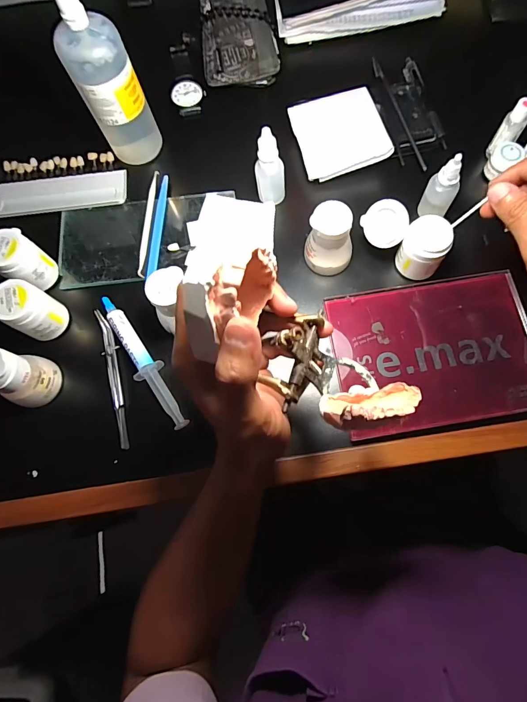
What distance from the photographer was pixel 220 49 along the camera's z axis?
1.500 feet

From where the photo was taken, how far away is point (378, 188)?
16.67 inches

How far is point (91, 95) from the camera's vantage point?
376 millimetres

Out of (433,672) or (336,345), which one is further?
(336,345)

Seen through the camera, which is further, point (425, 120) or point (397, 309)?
point (425, 120)

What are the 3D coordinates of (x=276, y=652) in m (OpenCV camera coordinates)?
(0.011, 0.240, 0.263)

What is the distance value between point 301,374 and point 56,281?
32.2cm

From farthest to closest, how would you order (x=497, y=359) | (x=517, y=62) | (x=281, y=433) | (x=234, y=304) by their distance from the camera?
(x=517, y=62) → (x=497, y=359) → (x=281, y=433) → (x=234, y=304)

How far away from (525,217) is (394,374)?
16.2cm

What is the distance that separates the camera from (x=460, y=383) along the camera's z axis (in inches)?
12.99

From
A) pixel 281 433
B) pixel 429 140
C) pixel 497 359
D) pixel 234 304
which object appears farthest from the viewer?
pixel 429 140

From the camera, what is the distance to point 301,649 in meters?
0.27

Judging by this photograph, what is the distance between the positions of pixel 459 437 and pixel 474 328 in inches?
4.37

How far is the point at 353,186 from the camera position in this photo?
1.396ft

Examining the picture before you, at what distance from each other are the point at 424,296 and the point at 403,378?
9.2 cm

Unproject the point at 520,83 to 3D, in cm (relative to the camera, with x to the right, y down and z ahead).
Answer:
(36.4, -37.3, 50.1)

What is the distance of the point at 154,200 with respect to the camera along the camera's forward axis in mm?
431

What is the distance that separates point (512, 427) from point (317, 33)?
54.1 centimetres

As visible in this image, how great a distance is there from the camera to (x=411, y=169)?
41.4cm

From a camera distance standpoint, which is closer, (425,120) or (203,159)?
(425,120)

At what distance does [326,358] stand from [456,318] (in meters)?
0.19

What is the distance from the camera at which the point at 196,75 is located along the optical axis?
1.531ft

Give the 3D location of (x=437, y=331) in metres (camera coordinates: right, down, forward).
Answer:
(0.180, -0.018, 0.352)
